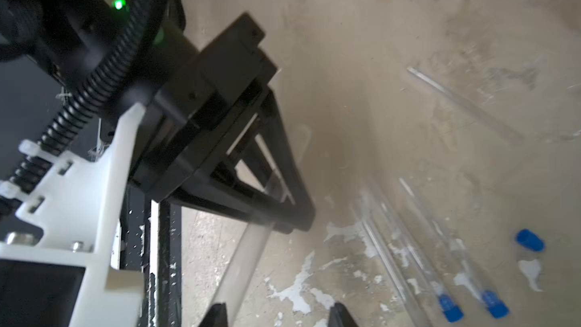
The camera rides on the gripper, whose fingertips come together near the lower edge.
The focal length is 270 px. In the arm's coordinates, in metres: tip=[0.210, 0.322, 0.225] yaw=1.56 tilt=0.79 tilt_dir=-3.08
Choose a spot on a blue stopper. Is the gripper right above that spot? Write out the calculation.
Blue stopper: pixel (527, 239)
Going straight down, the gripper lands at: (292, 280)
Offset right in the image ≈ 0.246 m
Offset up in the image ≈ 0.041 m
Image right, in the arm's axes = (cos(yaw), sin(yaw)) = (cos(1.56), sin(1.56)) = (0.011, 1.000)
Image up, in the arm's axes = (-sin(yaw), cos(yaw)) = (-1.000, 0.011)
Move = offset right · image right + offset up · image up = 0.246 · (0.011, 1.000) + 0.041 · (-1.000, 0.011) = (-0.038, 0.246) m
New position = tip + move = (0.210, 0.322) + (-0.038, 0.246) = (0.172, 0.568) m
Length of the move = √((-0.038)² + 0.246²) = 0.249 m
Lined up (within 0.02 m)? 0.249 ≥ 0.02, so no
